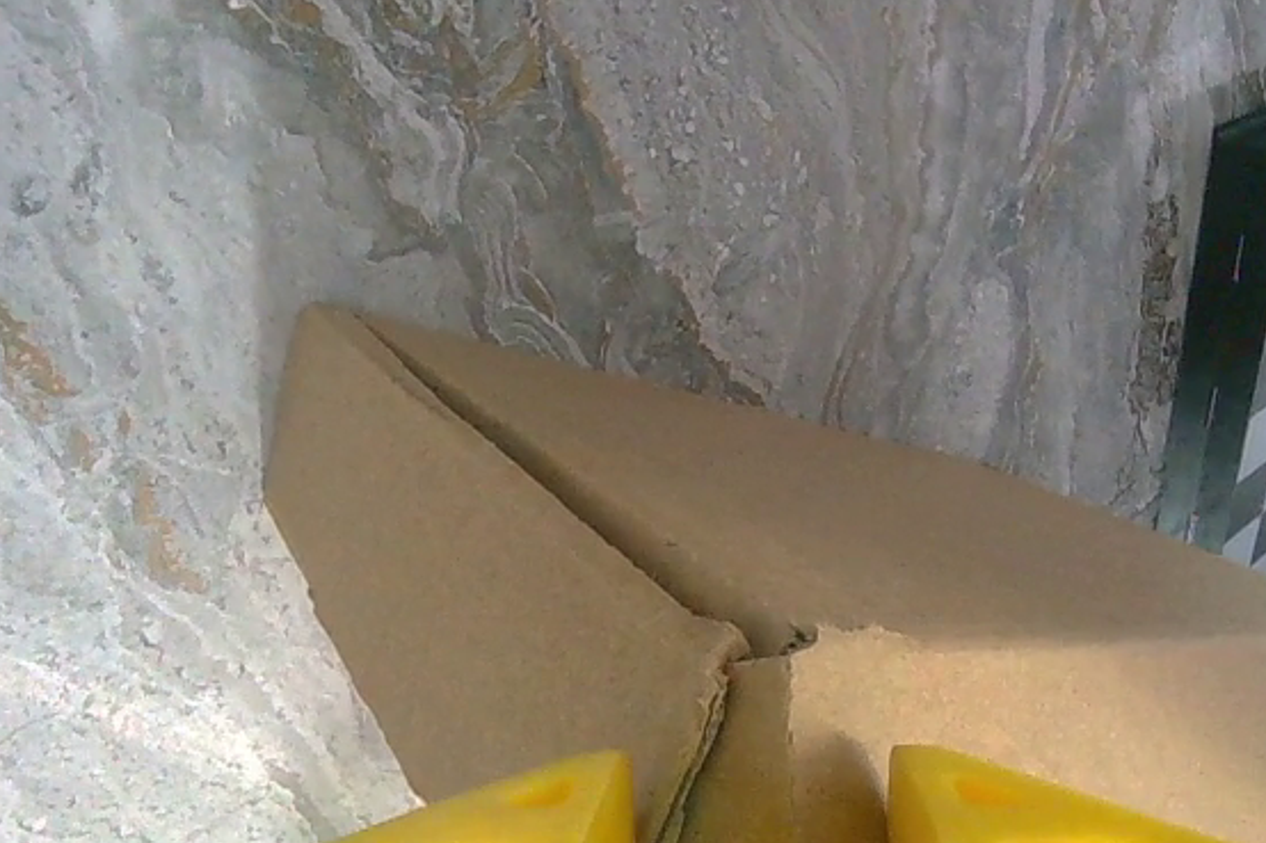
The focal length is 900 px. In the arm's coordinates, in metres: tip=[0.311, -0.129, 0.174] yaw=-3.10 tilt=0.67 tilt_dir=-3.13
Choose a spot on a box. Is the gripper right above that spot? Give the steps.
Box: pixel (558, 560)
Spot straight below the gripper: (712, 751)
Error right in the image ≈ 0.002 m
Error up in the image ≈ 0.003 m
Image right, in the arm's axes = (cos(yaw), sin(yaw)) = (cos(-3.10), sin(-3.10)) = (-0.999, -0.042)
Image up, in the arm's axes = (-sin(yaw), cos(yaw)) = (0.042, -0.999)
Move = error right × image right + error up × image up = 0.002 × (-0.999, -0.042) + 0.003 × (0.042, -0.999) = (-0.002, -0.003) m
Goal = tip + move = (0.311, -0.129) + (-0.002, -0.003) = (0.309, -0.132) m
Length of the move = √((-0.002)² + (-0.003)²) = 0.004 m
Lined up (within 0.02 m)? 0.004 < 0.02, so yes
